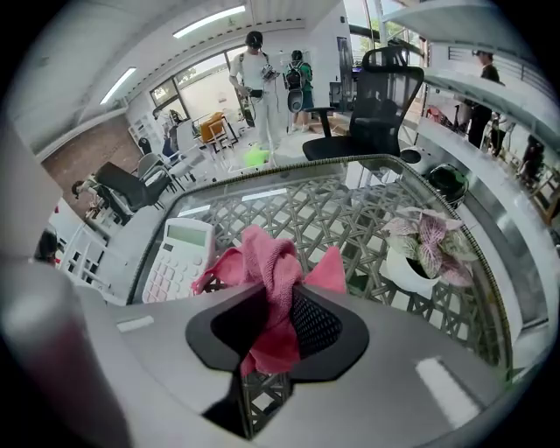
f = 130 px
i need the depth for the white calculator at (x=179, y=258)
6.0 inches
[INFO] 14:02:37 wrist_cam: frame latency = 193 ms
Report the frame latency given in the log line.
The logged frame latency is 193 ms.
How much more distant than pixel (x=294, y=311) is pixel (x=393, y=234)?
2.7 inches
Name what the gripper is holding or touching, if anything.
A pink cloth.
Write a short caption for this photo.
A gripper works over a glass-topped woven table in a busy room with people and chairs in the background.
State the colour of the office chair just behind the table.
The office chair behind the table is black.
